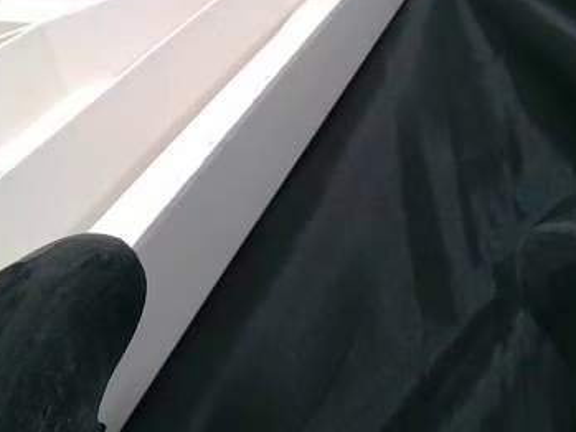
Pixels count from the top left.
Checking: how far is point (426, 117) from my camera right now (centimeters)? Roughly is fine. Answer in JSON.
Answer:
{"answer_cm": 22}
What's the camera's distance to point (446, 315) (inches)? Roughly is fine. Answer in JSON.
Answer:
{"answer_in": 6}
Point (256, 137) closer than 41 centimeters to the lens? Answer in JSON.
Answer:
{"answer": true}
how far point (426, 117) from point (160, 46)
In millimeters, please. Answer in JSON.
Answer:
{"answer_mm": 88}
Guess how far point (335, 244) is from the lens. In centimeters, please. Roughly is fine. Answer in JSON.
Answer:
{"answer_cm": 18}
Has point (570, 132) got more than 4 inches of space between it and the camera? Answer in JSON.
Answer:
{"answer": true}
